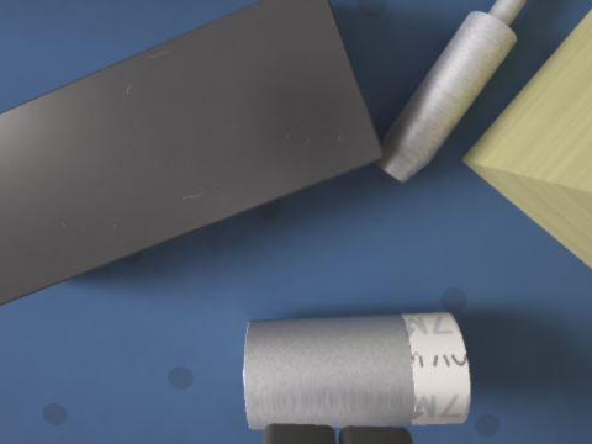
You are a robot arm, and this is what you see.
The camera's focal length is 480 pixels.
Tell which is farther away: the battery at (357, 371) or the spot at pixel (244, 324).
the spot at pixel (244, 324)

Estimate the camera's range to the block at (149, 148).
~9.9 centimetres

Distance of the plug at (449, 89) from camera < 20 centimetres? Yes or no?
yes

